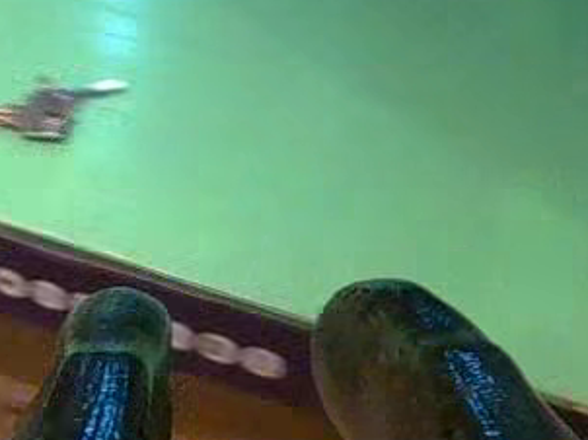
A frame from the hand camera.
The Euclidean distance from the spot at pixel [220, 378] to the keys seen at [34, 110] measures 14.7 cm.
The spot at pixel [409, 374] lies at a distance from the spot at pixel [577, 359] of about 23.2 cm.
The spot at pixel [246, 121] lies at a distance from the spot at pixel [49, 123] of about 8.9 cm.
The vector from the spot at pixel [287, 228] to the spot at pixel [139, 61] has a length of 12.9 cm.
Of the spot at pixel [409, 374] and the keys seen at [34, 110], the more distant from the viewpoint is the keys seen at [34, 110].
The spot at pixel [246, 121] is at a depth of 36.4 cm.
